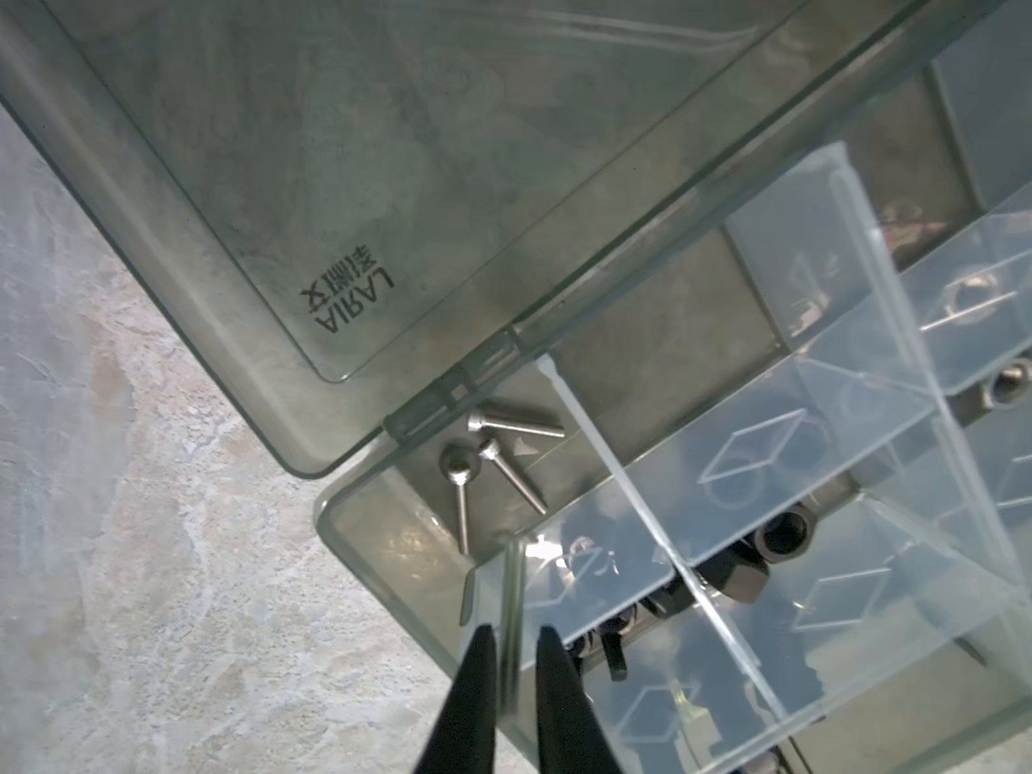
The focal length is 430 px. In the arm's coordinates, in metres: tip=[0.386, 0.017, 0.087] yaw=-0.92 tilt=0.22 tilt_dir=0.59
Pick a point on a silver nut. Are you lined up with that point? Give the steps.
Silver nut: at (1009, 389)
Going straight down, the gripper lands at: (518, 631)
Gap right in the picture ≈ 0.179 m
Gap up in the picture ≈ 0.033 m
Picture right, in the arm's axes = (cos(yaw), sin(yaw)) = (cos(-0.92), sin(-0.92)) = (0.606, -0.796)
Picture up, in the arm's axes = (-sin(yaw), cos(yaw)) = (0.796, 0.606)
Move = gap right · picture right + gap up · picture up = 0.179 · (0.606, -0.796) + 0.033 · (0.796, 0.606) = (0.135, -0.122) m
New position = tip + move = (0.386, 0.017) + (0.135, -0.122) = (0.521, -0.105) m
Length of the move = √(0.135² + (-0.122)²) = 0.182 m
Lined up (within 0.02 m)? 0.182 ≥ 0.02, so no
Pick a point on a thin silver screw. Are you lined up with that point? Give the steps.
Thin silver screw: at (463, 511)
Going straight down, the gripper lands at: (518, 631)
Gap right in the picture ≈ -0.019 m
Gap up in the picture ≈ -0.009 m (as if seen from straight overhead; perspective puts the point's pixel above the landing spot)
Picture right, in the arm's axes = (cos(yaw), sin(yaw)) = (cos(-0.92), sin(-0.92)) = (0.606, -0.796)
Picture up, in the arm's axes = (-sin(yaw), cos(yaw)) = (0.796, 0.606)
Move = gap right · picture right + gap up · picture up = -0.019 · (0.606, -0.796) + (-0.009) · (0.796, 0.606) = (-0.019, 0.010) m
New position = tip + move = (0.386, 0.017) + (-0.019, 0.010) = (0.367, 0.027) m
Length of the move = √((-0.019)² + 0.010²) = 0.021 m
Lined up (within 0.02 m)? 0.021 ≥ 0.02, so no
